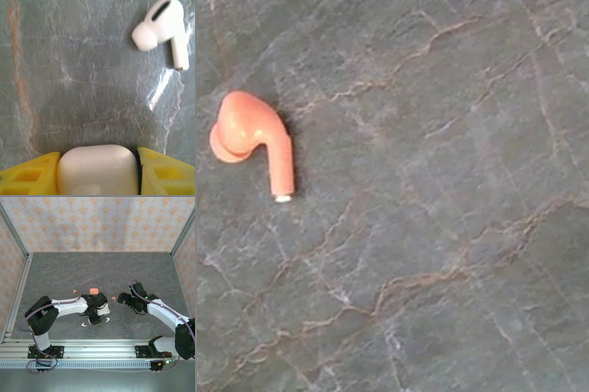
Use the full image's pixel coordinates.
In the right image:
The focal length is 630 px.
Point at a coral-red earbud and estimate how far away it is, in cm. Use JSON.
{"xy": [250, 143], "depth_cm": 17.4}
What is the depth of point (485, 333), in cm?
16.2
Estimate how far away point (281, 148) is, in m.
0.174
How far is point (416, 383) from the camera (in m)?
0.170
